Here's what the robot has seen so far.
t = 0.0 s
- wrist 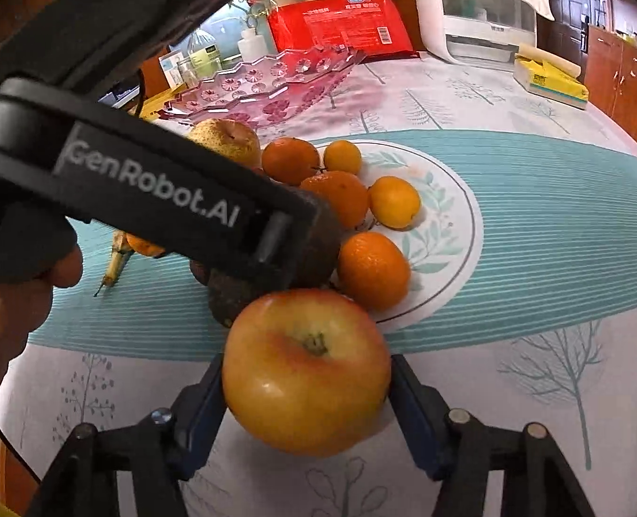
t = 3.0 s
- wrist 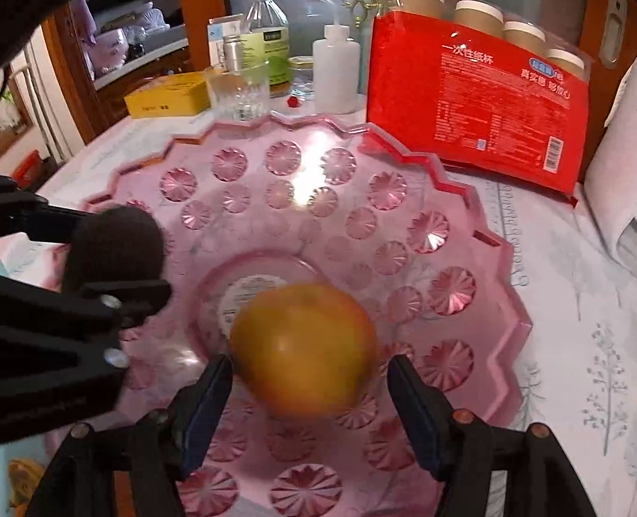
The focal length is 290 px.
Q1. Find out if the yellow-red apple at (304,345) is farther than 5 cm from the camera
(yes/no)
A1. yes

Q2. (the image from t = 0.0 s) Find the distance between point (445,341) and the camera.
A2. Along the camera's viewing axis, point (445,341) is 13.2 cm out.

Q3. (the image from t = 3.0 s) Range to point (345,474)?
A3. Measured from the camera, point (345,474) is 9.0 cm away.

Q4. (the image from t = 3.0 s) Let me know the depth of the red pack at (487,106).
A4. The distance from the camera to the red pack at (487,106) is 22.1 cm.

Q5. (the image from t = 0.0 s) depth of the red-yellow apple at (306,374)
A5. In camera coordinates, the red-yellow apple at (306,374) has a depth of 8.2 cm.

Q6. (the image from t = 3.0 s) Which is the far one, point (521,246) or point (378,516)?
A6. Between point (521,246) and point (378,516), the greater distance from the camera belongs to point (521,246).

